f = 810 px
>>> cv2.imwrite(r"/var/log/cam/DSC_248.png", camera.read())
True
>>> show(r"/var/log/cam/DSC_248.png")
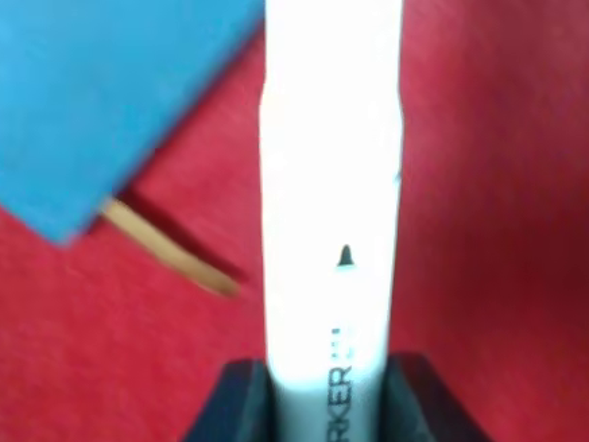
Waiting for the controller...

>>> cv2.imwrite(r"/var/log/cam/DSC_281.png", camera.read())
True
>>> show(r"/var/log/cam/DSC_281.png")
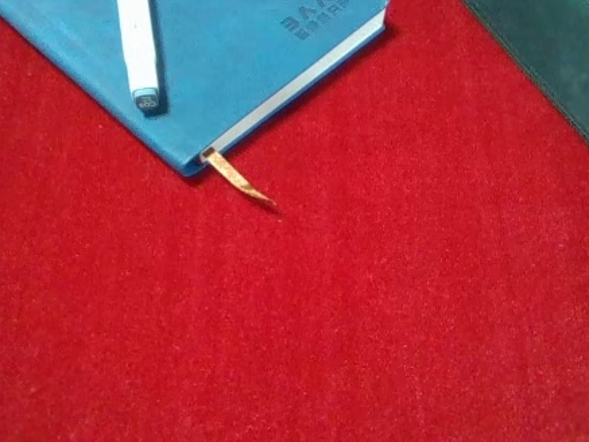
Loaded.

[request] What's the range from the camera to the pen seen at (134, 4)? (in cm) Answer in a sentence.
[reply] The pen seen at (134, 4) lies at roughly 44.0 cm from the camera.
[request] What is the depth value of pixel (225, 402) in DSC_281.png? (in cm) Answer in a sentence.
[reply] The estimated depth of pixel (225, 402) in DSC_281.png from the camera is 34.8 cm.
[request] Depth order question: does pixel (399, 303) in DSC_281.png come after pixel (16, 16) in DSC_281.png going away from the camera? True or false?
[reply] False.
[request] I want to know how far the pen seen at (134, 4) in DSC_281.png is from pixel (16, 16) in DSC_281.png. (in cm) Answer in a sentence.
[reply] From the pen seen at (134, 4) in DSC_281.png to pixel (16, 16) in DSC_281.png it is 6.6 cm.
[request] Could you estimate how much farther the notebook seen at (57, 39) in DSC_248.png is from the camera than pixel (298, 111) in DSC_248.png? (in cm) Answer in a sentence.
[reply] The notebook seen at (57, 39) in DSC_248.png is farther from the camera than pixel (298, 111) in DSC_248.png by 10.8 cm.
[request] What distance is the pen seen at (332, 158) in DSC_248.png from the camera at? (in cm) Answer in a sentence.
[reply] From the lens, the pen seen at (332, 158) in DSC_248.png is about 9.0 cm away.
